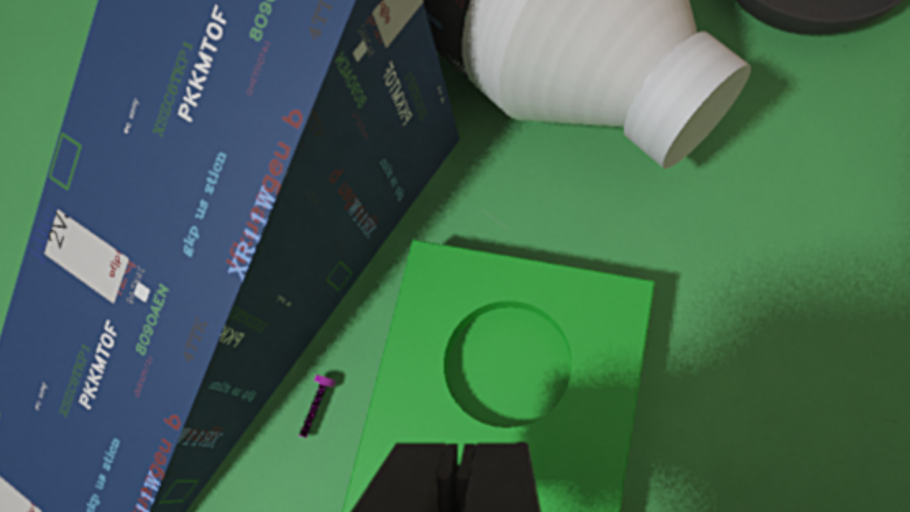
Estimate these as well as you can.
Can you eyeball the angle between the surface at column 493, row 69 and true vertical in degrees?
12

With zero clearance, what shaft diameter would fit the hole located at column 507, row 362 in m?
0.032

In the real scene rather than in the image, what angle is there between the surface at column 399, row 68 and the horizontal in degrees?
90

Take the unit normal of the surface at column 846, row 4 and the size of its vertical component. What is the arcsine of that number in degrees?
90

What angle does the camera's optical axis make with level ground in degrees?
68

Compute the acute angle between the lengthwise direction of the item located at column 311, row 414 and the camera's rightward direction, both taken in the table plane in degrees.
70

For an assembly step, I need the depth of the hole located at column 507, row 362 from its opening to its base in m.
0.007

